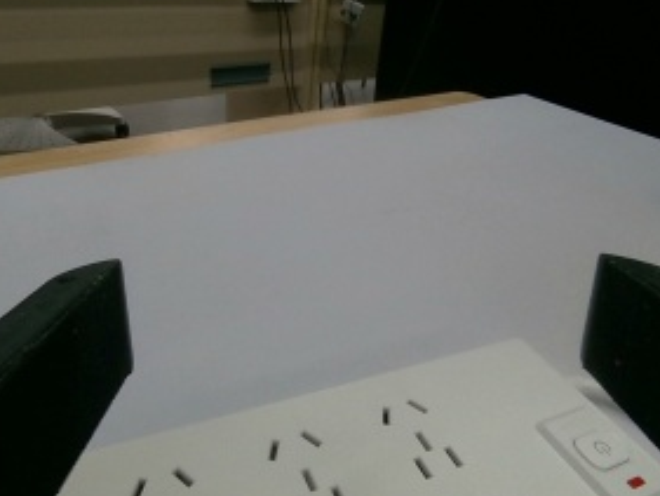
Q: Roughly how far is the power strip located at [393, 461] from point [360, 367] in the actual scene (cm)?
A: roughly 7.3 cm
